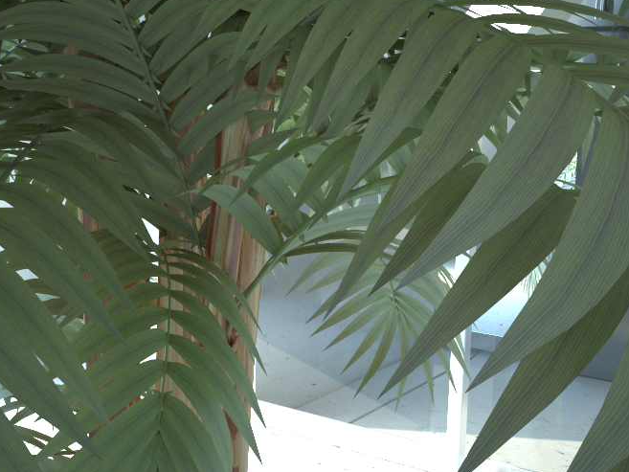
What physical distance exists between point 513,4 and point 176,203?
0.96 feet

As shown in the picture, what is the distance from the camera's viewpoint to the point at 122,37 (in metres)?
0.46

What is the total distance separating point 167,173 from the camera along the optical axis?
52 cm

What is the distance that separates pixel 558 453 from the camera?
1691 mm

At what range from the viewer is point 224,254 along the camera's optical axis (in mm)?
524

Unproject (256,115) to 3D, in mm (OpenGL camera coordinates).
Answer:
(-33, 69, -486)

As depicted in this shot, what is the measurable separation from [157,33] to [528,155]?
0.31 m

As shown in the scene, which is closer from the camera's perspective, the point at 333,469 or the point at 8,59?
the point at 8,59

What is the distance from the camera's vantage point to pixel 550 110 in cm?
20

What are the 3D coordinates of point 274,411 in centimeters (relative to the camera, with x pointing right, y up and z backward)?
(-10, -43, -209)

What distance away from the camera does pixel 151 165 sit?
52cm

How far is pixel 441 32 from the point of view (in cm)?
24

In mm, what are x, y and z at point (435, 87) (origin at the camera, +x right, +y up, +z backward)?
(32, 39, -223)

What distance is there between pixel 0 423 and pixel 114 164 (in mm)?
232

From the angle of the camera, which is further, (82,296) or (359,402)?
(359,402)

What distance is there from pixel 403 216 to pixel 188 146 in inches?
10.3

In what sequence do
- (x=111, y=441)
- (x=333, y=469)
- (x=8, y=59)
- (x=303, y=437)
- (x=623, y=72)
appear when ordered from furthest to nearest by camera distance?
(x=303, y=437), (x=333, y=469), (x=8, y=59), (x=111, y=441), (x=623, y=72)

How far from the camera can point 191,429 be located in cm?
41

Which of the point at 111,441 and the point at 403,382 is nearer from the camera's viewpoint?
the point at 111,441

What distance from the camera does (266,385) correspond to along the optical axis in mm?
2102

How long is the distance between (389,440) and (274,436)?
11.8 inches

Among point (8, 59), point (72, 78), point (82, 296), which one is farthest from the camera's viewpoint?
point (8, 59)

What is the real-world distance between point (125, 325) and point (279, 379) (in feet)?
5.50
